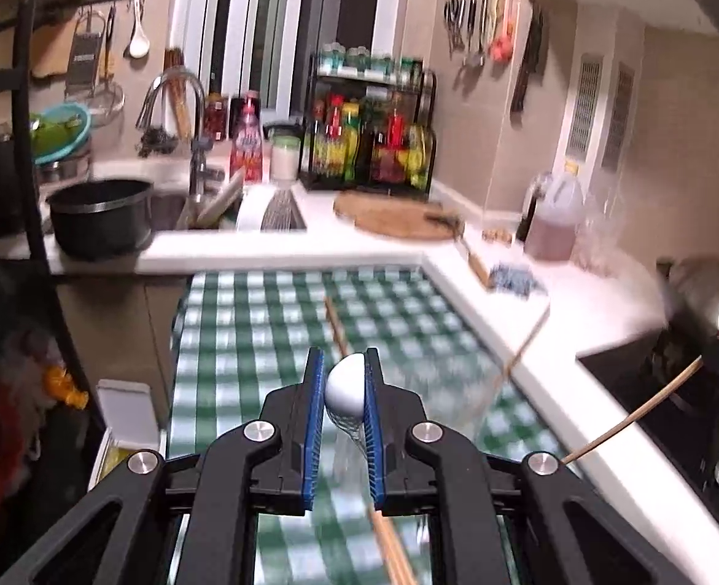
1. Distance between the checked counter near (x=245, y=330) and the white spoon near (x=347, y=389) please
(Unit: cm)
Straight line: 49.4 cm.
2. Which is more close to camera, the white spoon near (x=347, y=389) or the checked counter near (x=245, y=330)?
I'd say the white spoon.
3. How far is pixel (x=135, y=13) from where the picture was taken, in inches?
Close to 30.2 in.
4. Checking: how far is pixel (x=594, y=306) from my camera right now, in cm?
Depth: 68.8 cm.
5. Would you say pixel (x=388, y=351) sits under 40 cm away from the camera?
no
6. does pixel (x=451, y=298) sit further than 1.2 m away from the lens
no
